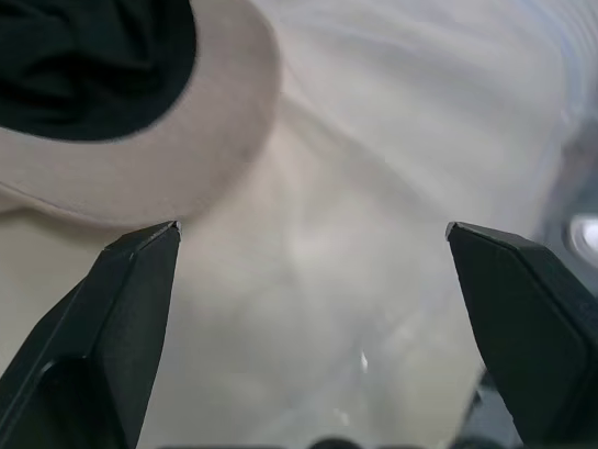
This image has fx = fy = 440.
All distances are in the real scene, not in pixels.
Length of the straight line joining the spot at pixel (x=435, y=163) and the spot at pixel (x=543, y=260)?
6.1 inches

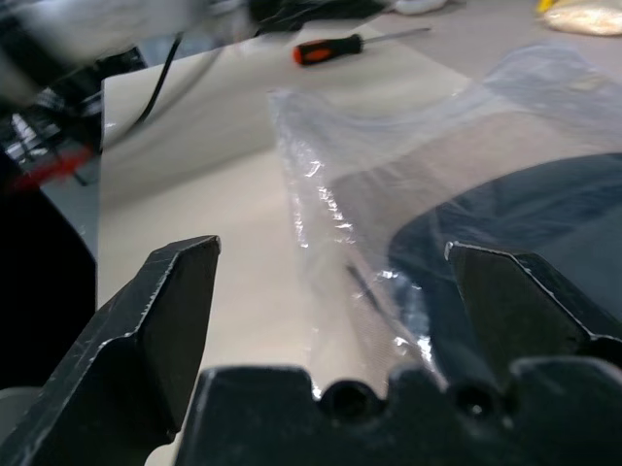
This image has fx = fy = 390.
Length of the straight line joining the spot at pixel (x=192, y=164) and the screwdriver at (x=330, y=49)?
9.9 inches

